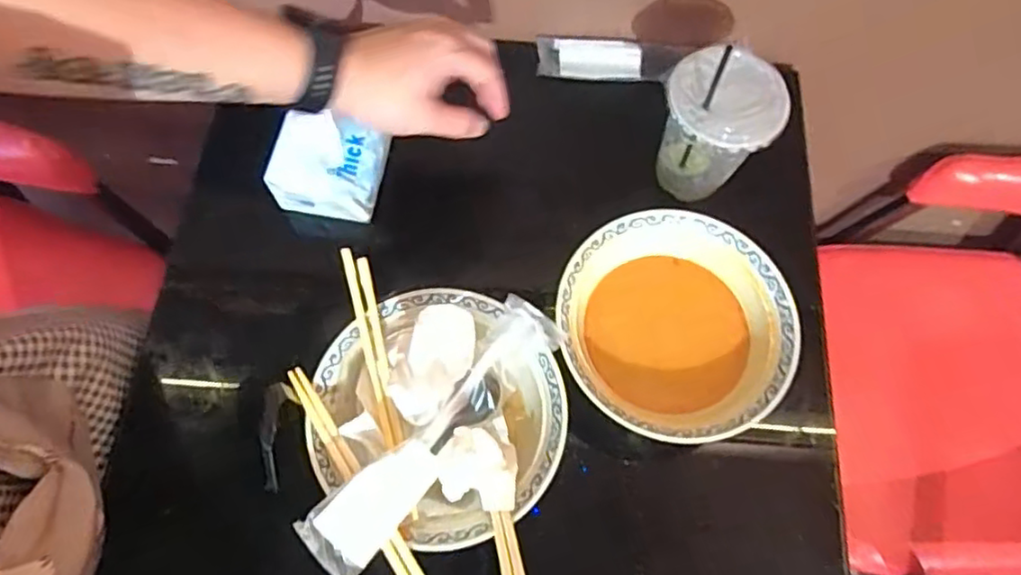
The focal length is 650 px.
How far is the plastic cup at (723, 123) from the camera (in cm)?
57.3
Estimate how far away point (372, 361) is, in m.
0.476
